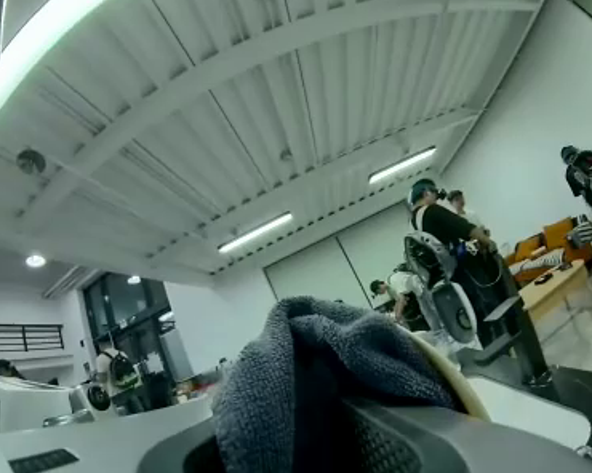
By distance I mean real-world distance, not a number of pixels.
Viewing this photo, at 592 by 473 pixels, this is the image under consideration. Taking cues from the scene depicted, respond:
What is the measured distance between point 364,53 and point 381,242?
3487mm

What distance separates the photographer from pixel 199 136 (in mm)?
2053

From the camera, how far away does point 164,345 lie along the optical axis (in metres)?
4.725

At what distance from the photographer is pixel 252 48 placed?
144.7 centimetres

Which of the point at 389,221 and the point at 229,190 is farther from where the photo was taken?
the point at 389,221

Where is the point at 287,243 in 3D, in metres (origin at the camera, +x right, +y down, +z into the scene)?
(-0.180, 0.142, 4.887)

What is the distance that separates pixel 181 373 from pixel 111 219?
389.6 centimetres

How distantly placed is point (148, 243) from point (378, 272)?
13.052 feet

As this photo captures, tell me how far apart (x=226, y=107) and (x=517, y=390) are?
2373 millimetres

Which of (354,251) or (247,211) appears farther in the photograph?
(354,251)

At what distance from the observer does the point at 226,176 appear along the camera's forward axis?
8.818ft

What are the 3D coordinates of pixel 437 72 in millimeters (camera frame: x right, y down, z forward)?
(1631, -1985, 2360)

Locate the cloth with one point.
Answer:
(296, 421)

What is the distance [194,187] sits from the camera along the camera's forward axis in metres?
2.600

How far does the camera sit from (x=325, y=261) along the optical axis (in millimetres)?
4727

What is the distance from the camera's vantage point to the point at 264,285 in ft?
15.534

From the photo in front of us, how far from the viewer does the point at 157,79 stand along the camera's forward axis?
1.425 meters

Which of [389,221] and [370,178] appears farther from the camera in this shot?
[389,221]
